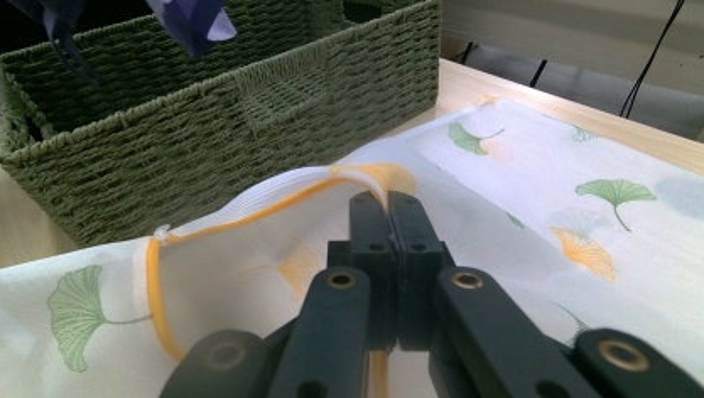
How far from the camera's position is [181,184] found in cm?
28.5

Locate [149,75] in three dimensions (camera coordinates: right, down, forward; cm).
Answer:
(-25.5, -15.6, 45.6)

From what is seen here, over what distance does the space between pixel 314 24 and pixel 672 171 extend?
0.462 meters

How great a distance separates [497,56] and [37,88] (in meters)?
1.939

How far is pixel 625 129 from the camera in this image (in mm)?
365

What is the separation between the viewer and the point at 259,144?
0.310 m

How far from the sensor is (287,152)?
331 millimetres

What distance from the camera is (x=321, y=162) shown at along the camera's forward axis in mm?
361

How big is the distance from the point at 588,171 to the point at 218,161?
31.9cm

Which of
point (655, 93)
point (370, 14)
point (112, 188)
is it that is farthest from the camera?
point (655, 93)

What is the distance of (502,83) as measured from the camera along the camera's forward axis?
1.497 feet

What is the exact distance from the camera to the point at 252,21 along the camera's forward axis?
19.94 inches

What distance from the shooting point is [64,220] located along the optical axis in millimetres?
247

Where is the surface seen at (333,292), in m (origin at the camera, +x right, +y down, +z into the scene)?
(-0.003, 0.017, 0.067)

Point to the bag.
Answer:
(346, 177)

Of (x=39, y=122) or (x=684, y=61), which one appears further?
(x=684, y=61)

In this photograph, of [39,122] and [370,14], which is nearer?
[39,122]

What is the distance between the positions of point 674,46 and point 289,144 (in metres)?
1.234
